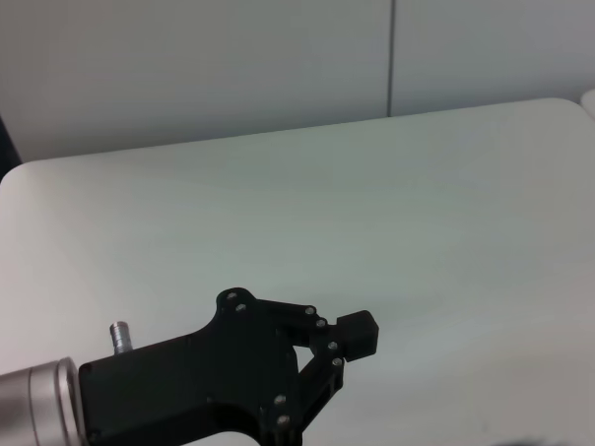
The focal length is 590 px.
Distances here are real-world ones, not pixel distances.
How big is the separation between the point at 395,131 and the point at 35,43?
1.128ft

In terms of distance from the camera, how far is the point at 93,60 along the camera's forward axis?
0.560m

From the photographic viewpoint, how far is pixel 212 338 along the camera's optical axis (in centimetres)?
24.7

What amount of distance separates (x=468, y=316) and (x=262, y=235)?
17.8 cm

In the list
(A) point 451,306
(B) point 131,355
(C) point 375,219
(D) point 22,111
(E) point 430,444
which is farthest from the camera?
(D) point 22,111

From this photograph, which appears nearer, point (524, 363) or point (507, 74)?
point (524, 363)

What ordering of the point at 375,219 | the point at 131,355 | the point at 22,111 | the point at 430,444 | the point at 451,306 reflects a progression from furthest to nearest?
the point at 22,111 → the point at 375,219 → the point at 451,306 → the point at 430,444 → the point at 131,355

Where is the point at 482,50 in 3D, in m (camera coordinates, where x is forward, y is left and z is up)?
(0.599, -0.184, 0.172)

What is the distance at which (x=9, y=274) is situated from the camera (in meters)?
0.485

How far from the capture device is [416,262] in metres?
0.467

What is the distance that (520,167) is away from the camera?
54.5cm

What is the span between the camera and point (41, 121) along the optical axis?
59.8 centimetres

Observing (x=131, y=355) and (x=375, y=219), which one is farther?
(x=375, y=219)

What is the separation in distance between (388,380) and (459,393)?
0.045m

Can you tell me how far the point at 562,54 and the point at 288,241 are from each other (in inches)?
13.99

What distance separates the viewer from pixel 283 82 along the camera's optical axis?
1.962 ft

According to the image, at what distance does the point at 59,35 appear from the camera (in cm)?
54.1

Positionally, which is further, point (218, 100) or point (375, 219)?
point (218, 100)

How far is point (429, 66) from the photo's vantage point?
60.4cm

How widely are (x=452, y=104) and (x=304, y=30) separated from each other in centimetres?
18.3

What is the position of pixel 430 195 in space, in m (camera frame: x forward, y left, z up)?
(0.525, -0.118, 0.024)

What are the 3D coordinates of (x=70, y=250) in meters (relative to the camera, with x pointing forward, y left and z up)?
(0.502, 0.188, -0.023)

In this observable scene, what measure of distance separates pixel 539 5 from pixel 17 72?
49.3 centimetres
